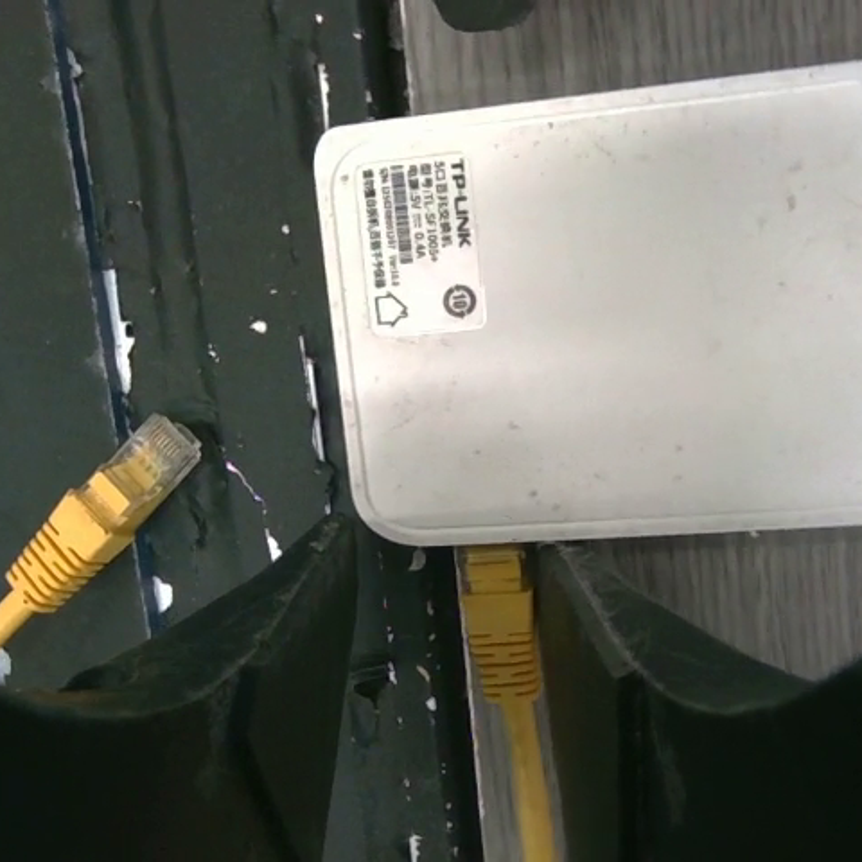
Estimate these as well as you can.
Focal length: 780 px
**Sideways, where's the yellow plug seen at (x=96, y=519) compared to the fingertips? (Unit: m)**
Left by 0.068 meters

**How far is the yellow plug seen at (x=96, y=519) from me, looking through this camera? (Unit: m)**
About 0.152 meters

